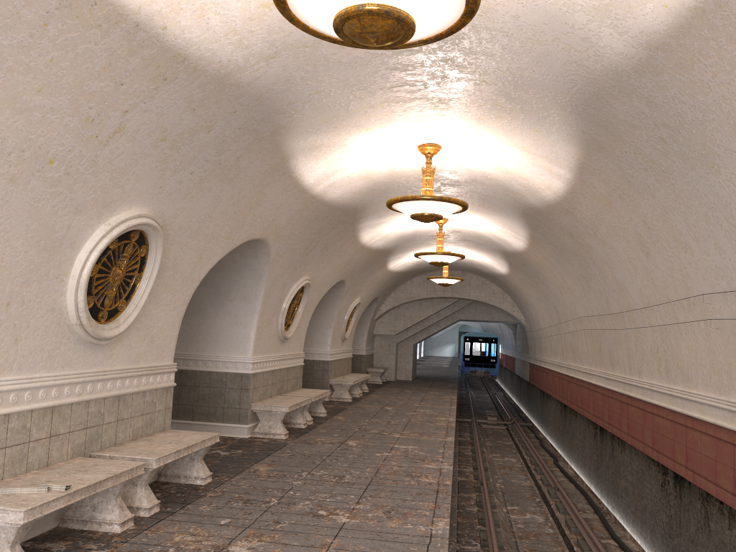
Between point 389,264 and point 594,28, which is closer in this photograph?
point 594,28

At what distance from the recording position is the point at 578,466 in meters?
13.2

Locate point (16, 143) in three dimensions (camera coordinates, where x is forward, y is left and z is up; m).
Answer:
(3.91, 2.16, 0.81)

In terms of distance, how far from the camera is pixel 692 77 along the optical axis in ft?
13.2

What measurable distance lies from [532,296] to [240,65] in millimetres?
13355

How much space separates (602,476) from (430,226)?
583 centimetres

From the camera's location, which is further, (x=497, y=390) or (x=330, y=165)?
(x=497, y=390)

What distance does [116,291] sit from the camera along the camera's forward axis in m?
5.72

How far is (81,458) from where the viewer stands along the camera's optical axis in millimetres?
5358

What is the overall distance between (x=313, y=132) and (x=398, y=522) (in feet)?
12.9

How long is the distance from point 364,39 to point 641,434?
725cm

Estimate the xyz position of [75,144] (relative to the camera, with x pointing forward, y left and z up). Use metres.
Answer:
(4.35, 2.00, 0.90)

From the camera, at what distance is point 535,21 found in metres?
4.45

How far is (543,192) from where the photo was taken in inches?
332

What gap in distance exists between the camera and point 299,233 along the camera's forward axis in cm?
955

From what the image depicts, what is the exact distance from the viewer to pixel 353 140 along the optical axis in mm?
7319

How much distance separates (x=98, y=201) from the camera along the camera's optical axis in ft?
16.3

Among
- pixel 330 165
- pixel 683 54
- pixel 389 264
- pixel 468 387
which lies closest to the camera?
pixel 683 54

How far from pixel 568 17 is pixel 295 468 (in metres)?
5.76

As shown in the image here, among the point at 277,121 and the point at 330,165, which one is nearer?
the point at 277,121

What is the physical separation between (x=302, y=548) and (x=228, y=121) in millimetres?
3575

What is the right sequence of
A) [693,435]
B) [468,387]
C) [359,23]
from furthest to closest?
[468,387] > [693,435] > [359,23]

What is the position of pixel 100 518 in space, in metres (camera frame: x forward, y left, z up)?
(5.08, 2.13, -1.93)
